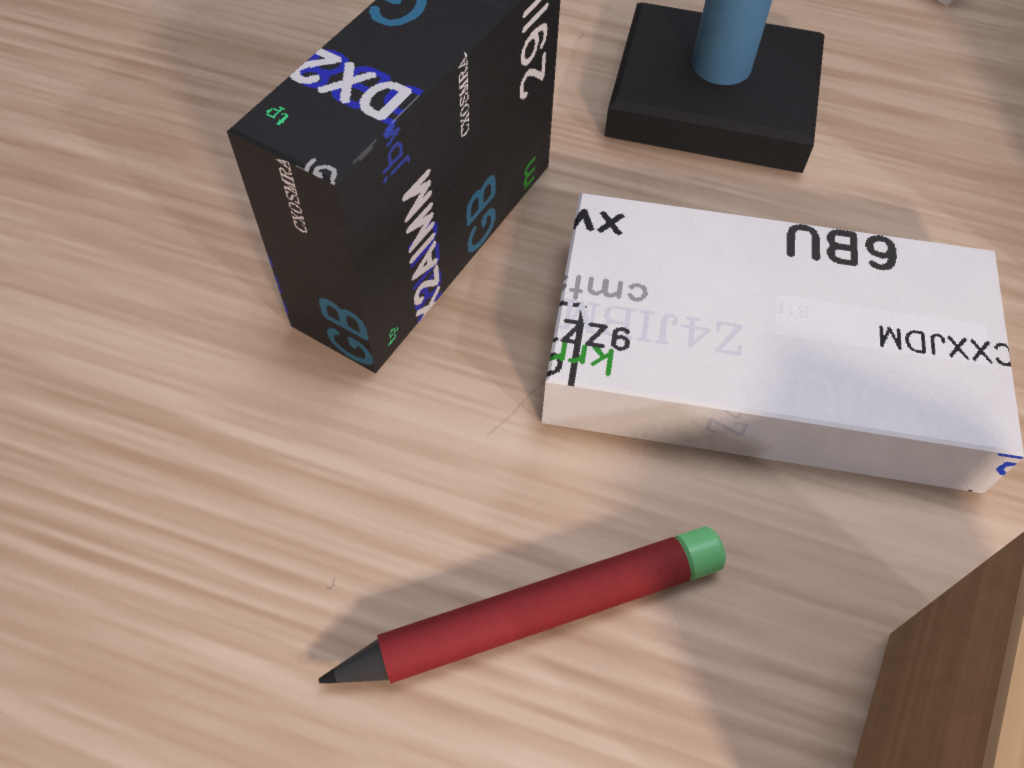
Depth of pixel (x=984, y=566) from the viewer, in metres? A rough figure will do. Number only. 0.16
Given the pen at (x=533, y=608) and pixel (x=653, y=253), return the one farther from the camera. pixel (x=653, y=253)
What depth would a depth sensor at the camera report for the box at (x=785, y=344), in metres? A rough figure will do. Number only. 0.21
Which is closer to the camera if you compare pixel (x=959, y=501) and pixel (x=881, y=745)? pixel (x=881, y=745)
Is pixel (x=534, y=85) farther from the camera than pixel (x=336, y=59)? Yes.
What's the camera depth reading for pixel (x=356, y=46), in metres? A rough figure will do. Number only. 0.19
